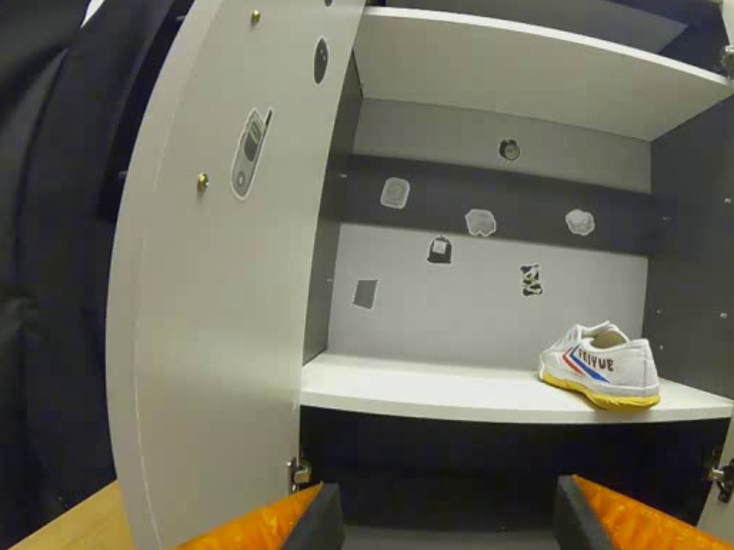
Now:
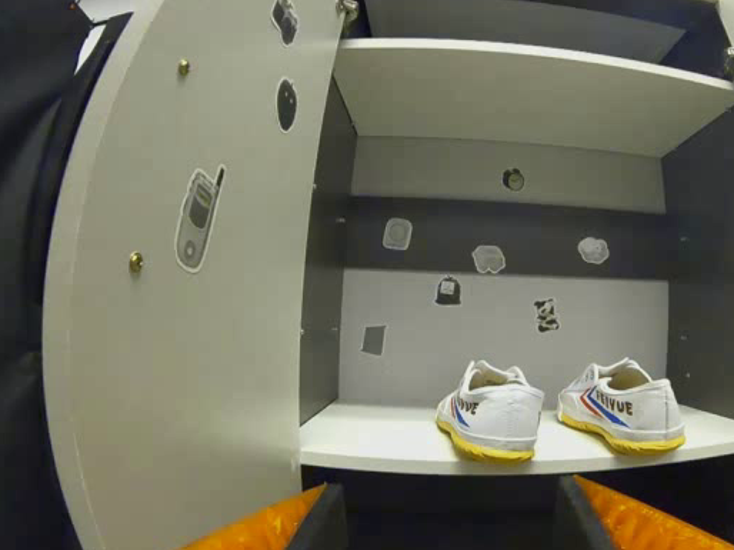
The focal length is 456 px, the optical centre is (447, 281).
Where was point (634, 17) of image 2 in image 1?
[640, 10]
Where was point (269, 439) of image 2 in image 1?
[274, 379]
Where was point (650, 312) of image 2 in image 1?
[629, 284]
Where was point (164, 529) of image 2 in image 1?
[194, 444]
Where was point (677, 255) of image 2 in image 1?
[658, 232]
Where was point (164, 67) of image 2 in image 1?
[242, 14]
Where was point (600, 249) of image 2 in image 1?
[586, 221]
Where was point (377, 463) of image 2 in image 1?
[372, 405]
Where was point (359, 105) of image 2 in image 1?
[369, 69]
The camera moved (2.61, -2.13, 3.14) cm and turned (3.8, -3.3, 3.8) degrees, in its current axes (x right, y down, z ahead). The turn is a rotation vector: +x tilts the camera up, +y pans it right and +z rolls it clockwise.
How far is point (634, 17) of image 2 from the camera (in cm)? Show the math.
Match in image 1: (640, 10)
Lens distortion: too large to triangulate
Estimated depth ≈ 53.5 cm
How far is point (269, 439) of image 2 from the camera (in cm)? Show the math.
Match in image 1: (274, 379)
Lens distortion: too large to triangulate
Estimated depth ≈ 30.3 cm
